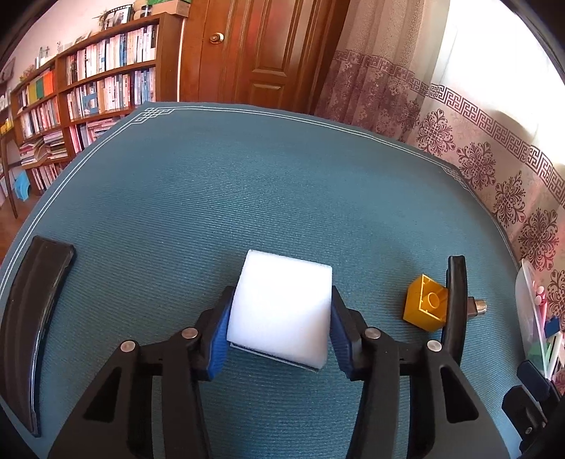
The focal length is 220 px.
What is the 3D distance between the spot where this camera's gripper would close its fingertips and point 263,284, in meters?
0.028

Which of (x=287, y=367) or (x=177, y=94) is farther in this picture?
(x=177, y=94)

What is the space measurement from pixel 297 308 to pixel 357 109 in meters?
0.740

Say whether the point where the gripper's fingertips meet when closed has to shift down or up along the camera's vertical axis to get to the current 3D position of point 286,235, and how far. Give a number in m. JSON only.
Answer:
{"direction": "up", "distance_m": 0.035}

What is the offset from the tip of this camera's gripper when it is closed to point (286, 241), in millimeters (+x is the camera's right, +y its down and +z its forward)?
(5, -31, 33)

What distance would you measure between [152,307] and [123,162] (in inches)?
7.62

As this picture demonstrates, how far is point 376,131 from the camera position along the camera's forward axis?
0.634 m

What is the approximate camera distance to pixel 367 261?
16.3cm

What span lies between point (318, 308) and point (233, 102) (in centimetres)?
123.5

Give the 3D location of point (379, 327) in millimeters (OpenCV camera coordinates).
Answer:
(68, 62, 126)

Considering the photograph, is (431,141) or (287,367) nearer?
(287,367)

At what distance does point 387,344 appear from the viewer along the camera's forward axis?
0.068 meters

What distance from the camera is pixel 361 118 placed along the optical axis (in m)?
0.619

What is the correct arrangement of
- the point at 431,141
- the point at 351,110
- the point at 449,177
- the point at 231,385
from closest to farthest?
the point at 231,385
the point at 449,177
the point at 431,141
the point at 351,110

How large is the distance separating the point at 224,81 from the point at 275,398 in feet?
4.192

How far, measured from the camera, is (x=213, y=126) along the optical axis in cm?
28.2

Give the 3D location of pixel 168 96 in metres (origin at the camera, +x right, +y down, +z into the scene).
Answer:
(-0.589, -0.743, 0.865)

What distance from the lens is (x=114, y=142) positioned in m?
0.232

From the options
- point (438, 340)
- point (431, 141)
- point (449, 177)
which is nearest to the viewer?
point (438, 340)

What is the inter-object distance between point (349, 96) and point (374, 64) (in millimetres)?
173

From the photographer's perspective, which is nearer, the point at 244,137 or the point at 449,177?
the point at 244,137

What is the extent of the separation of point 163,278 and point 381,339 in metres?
0.127

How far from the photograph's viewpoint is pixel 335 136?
0.327 m

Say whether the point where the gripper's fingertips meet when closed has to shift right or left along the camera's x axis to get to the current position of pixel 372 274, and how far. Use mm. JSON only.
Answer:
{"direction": "right", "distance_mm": 72}

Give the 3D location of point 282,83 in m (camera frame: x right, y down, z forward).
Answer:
(0.019, -0.831, 0.972)

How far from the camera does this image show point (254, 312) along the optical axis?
0.097 metres

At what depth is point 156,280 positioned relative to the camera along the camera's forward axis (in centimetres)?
12.3
